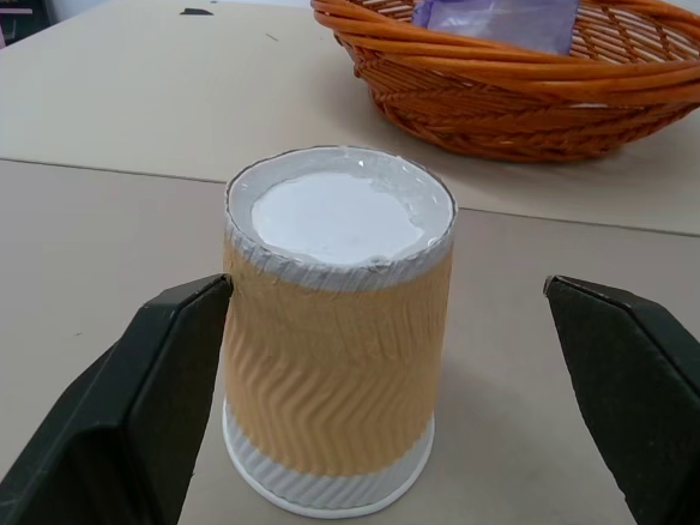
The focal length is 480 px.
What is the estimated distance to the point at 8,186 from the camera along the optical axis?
0.247 metres

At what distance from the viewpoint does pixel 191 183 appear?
25.7 centimetres

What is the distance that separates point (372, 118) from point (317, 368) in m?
0.264

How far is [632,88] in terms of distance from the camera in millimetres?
219

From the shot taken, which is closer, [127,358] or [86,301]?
[127,358]

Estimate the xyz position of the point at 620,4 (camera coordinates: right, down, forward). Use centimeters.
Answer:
(21.8, -20.9, 37.7)

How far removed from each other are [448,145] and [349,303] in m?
0.224

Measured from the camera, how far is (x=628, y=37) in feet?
1.214

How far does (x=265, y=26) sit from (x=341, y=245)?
0.486 meters

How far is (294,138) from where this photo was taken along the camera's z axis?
12.07 inches

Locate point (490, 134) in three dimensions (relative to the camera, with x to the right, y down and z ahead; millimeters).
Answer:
(82, -75, 276)

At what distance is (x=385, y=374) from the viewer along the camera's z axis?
0.109 m

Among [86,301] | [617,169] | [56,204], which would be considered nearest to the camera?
[86,301]

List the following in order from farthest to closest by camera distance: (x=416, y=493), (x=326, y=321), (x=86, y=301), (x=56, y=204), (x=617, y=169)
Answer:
(x=617, y=169) → (x=56, y=204) → (x=86, y=301) → (x=416, y=493) → (x=326, y=321)

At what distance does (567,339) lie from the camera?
92 mm

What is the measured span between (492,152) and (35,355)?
253 millimetres

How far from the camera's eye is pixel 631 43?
0.367m

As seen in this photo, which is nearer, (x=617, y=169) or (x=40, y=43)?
(x=617, y=169)

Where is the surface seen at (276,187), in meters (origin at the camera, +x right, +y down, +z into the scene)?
(-0.018, -0.018, 0.115)

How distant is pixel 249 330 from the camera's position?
10.8 cm

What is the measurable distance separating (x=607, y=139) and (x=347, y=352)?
0.240 m

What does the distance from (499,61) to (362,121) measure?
0.124 m

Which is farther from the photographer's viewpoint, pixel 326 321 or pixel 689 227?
pixel 689 227
